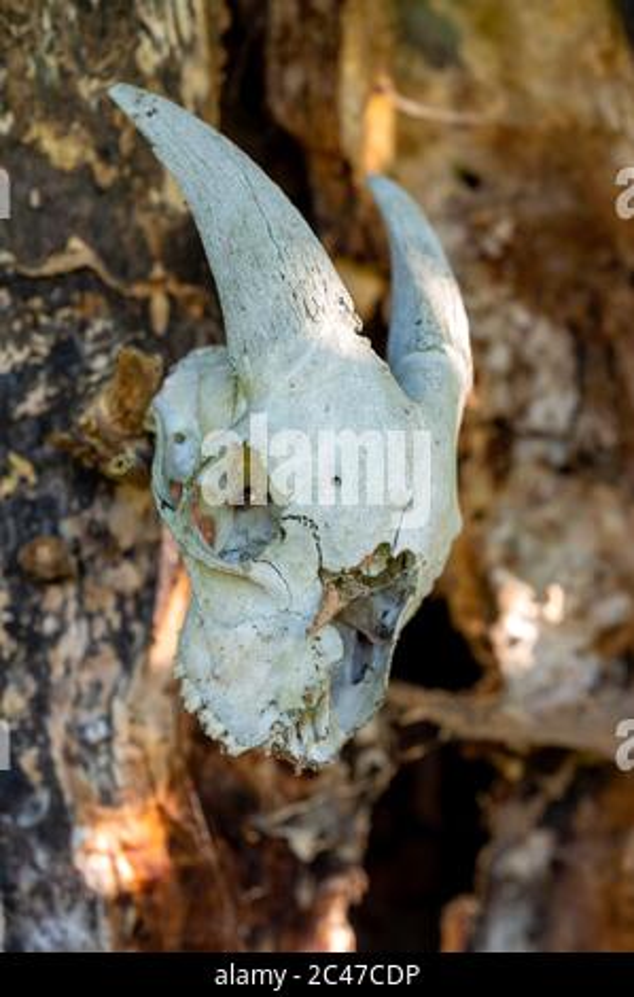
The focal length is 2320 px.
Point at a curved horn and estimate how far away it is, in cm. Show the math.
Position in the image: (247, 242)
Edge pixels: (121, 83), (304, 353)
Size in pixels = √((304 − 121)² + (353 − 83)²) = 326 px
Actual size ≈ 12.6 cm
Depth = focal length × actual size / size in pixels = 2320 × 12.6 / 326 = 89.7 cm
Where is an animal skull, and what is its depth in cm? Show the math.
Position in the image: (302, 378)
Edge pixels: (238, 149), (314, 766)
Size in pixels = √((314 − 238)² + (766 − 149)²) = 622 px
Actual size ≈ 23.9 cm
Depth = focal length × actual size / size in pixels = 2320 × 23.9 / 622 = 89.1 cm
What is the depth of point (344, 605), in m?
0.889
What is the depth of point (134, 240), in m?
1.042
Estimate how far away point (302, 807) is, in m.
1.183
